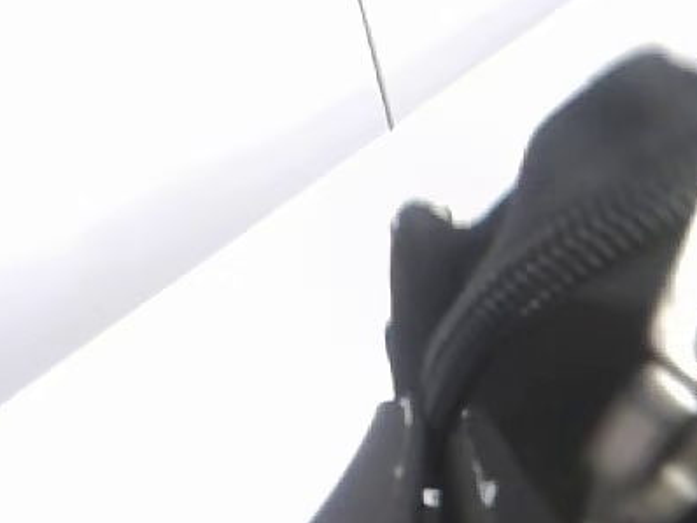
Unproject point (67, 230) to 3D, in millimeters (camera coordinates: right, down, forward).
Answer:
(-150, -17, 479)

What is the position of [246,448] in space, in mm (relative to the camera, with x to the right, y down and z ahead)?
(-42, 78, 364)

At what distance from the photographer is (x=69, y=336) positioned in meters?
0.499

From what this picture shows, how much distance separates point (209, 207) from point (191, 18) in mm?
114

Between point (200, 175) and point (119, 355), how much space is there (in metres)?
0.136

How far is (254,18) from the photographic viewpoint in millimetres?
504

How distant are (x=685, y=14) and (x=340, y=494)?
52.4cm

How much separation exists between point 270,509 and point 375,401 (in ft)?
0.200

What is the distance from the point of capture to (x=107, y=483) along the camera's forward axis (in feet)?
1.198

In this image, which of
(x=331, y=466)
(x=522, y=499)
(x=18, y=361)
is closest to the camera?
(x=522, y=499)

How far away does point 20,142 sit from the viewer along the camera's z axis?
44.3 cm

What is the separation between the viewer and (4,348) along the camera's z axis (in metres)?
0.478

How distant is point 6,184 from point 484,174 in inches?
9.62

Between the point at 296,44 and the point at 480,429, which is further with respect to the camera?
the point at 296,44

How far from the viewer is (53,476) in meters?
0.376

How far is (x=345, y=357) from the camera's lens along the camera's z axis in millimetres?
387

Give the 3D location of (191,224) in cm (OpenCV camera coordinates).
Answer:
(-9.4, -2.2, 52.8)

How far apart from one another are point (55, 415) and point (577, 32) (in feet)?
1.256

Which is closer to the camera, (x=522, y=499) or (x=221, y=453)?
(x=522, y=499)

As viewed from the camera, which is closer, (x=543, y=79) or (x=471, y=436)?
(x=471, y=436)

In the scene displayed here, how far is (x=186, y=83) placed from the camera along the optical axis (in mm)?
492

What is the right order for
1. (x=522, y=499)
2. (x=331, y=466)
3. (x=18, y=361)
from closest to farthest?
(x=522, y=499) → (x=331, y=466) → (x=18, y=361)

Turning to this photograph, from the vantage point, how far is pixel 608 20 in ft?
1.802
